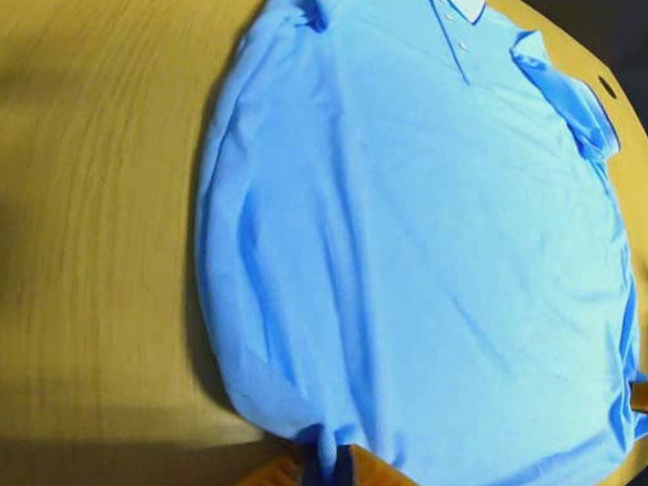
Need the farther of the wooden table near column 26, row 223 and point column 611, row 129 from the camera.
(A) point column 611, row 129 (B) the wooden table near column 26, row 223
A
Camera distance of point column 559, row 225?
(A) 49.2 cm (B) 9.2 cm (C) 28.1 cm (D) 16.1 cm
C
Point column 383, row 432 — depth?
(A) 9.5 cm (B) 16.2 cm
B
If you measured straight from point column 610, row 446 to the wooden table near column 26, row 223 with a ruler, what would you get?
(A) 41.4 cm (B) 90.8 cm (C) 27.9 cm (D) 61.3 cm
A
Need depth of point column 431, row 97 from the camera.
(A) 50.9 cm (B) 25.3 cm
B
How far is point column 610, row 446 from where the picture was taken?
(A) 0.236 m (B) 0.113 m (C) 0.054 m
A
